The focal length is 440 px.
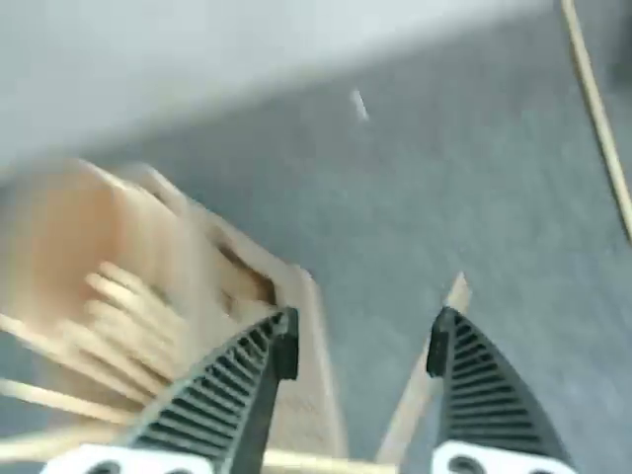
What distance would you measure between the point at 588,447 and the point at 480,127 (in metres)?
0.213

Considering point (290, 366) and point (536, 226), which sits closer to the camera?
point (290, 366)

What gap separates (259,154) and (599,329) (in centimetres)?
28.9

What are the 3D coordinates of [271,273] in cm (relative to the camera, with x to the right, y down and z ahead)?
(-4.5, 2.8, 35.6)

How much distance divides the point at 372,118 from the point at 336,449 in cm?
24.9

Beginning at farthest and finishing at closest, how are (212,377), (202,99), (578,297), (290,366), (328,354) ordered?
(202,99) → (328,354) → (578,297) → (290,366) → (212,377)

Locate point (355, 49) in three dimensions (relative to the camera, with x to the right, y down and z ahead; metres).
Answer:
(0.023, -0.161, 0.383)

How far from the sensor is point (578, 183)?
28.7cm

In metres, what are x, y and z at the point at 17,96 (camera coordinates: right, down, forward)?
(-0.299, -0.136, 0.428)

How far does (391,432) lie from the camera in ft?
0.934

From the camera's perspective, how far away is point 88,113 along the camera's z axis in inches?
17.96

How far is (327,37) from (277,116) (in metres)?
0.079

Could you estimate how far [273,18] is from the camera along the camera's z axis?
1.146 feet

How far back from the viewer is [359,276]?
12.84 inches

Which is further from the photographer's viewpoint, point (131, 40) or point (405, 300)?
point (131, 40)

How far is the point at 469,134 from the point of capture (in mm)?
326

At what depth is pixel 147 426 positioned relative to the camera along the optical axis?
8.3cm

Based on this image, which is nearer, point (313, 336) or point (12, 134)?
point (313, 336)

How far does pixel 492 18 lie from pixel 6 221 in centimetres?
54.8

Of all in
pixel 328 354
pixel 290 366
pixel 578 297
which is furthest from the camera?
pixel 328 354

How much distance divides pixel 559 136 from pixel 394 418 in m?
0.216

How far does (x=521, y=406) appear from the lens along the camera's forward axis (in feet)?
0.285

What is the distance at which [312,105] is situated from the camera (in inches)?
15.41
